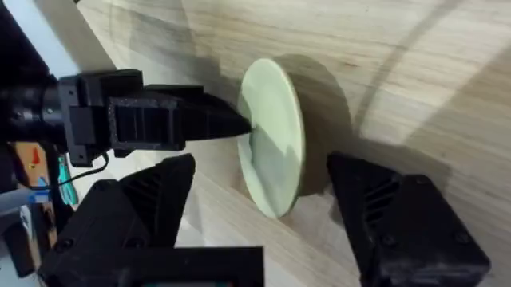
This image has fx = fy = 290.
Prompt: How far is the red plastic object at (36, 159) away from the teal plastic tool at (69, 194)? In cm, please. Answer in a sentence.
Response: The estimated distance from the teal plastic tool at (69, 194) to the red plastic object at (36, 159) is 62.5 cm.

